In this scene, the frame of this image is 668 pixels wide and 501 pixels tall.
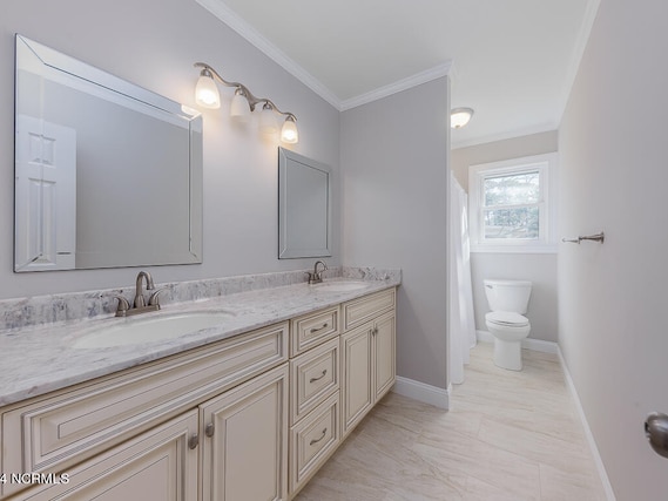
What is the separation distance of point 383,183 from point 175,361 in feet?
6.10

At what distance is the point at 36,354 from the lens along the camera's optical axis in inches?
26.5

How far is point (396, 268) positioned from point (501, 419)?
1190 mm

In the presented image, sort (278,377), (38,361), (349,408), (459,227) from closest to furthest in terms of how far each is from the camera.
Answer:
1. (38,361)
2. (278,377)
3. (349,408)
4. (459,227)

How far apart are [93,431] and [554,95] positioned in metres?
3.33

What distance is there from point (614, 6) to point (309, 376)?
202cm

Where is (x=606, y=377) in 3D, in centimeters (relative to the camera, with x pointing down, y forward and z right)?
(56, 119, 121)

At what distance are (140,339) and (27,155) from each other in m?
0.71

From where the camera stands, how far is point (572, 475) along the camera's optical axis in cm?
132

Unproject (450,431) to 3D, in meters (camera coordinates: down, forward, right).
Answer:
(1.11, 1.66, 0.71)

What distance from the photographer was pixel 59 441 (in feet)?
1.83

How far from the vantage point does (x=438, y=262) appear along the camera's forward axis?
6.40 ft

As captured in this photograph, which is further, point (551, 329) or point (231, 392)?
point (551, 329)

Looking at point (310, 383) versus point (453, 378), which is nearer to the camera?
point (310, 383)

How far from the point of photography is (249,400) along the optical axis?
3.14 ft

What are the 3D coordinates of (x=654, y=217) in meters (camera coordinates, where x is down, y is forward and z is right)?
(-0.10, 0.78, 0.93)

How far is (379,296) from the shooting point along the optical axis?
1843 millimetres

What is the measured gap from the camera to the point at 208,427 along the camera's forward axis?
2.70 ft

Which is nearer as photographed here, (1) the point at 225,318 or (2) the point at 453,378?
(1) the point at 225,318

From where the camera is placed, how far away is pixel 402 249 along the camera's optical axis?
2099 millimetres

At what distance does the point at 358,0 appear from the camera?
143 cm

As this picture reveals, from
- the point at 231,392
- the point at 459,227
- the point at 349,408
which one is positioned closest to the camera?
the point at 231,392

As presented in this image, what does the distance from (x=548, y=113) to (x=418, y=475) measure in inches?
123
